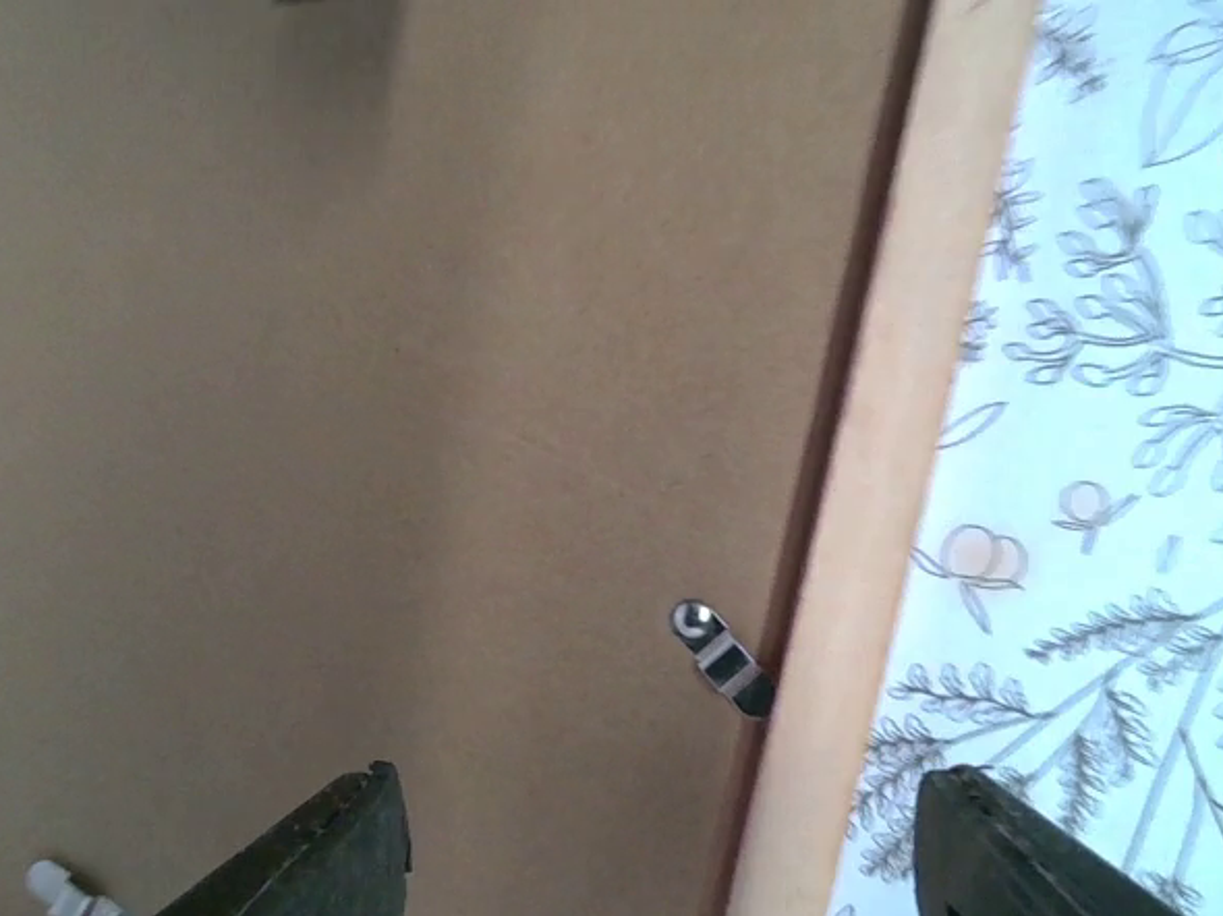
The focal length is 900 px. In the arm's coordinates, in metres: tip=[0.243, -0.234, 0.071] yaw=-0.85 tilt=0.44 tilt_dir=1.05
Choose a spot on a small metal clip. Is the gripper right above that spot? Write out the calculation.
Small metal clip: pixel (730, 672)
Going straight down, the gripper lands at: (707, 694)
Error right in the image: about 0.003 m
Error up in the image: about 0.004 m
Image right, in the arm's axes = (cos(yaw), sin(yaw)) = (cos(-0.85), sin(-0.85)) = (0.660, -0.751)
Image up, in the arm's axes = (-sin(yaw), cos(yaw)) = (0.751, 0.660)
Move = error right * image right + error up * image up = 0.003 * (0.660, -0.751) + 0.004 * (0.751, 0.660) = (0.005, 0.000) m
New position = tip + move = (0.243, -0.234) + (0.005, 0.000) = (0.248, -0.234) m
Length of the move = sqrt(0.005^2 + 0.000^2) = 0.005 m
Lined up (within 0.02 m)? 0.005 < 0.02, so yes
